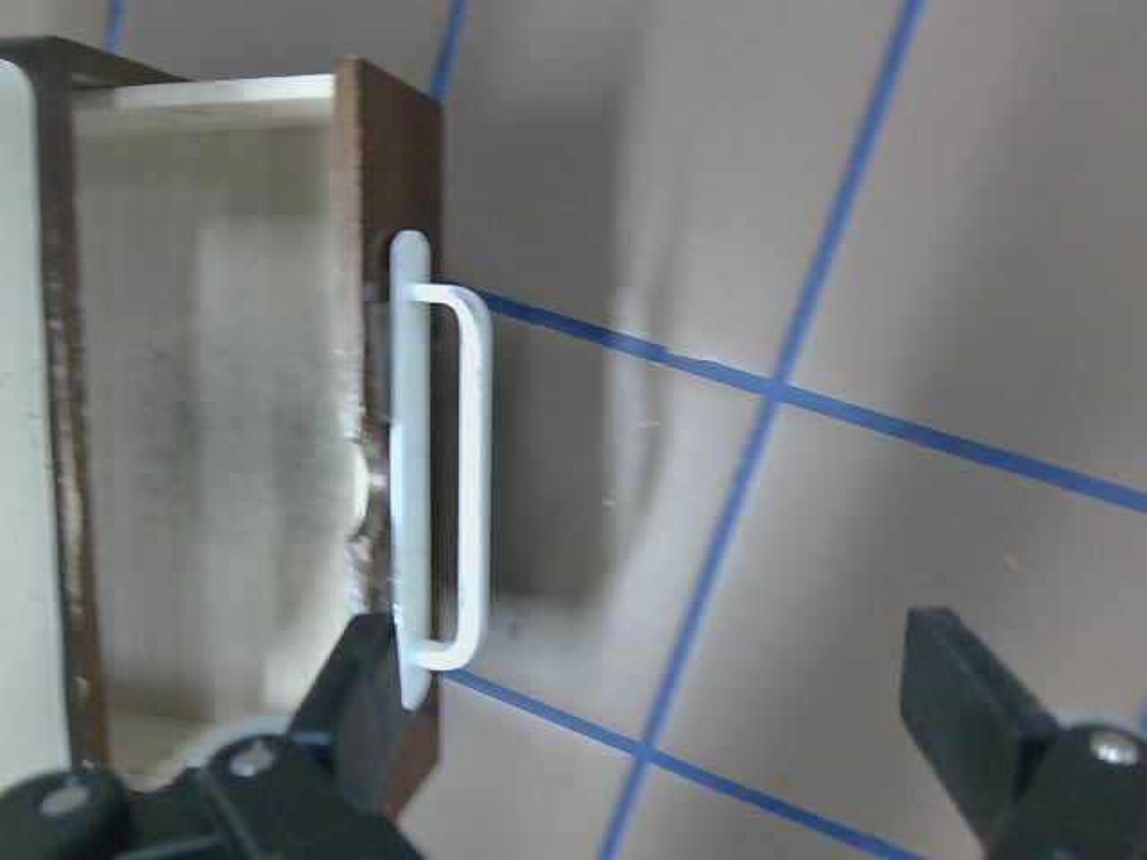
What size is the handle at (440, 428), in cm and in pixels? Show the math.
Actual size ≈ 16.4 cm
Opposite edges: (440, 283), (440, 669)
Size in pixels = 669 - 283 = 386 px
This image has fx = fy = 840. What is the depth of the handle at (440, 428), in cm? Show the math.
Depth = focal length × actual size / size in pixels = 840 × 16.4 / 386 = 35.7 cm
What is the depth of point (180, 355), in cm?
40.6
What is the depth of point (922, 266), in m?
0.424
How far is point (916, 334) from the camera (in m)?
0.430
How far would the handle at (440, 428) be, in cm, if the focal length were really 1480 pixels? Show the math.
Depth = focal length × actual size / size in pixels = 1480 × 16.4 / 386 = 62.9 cm
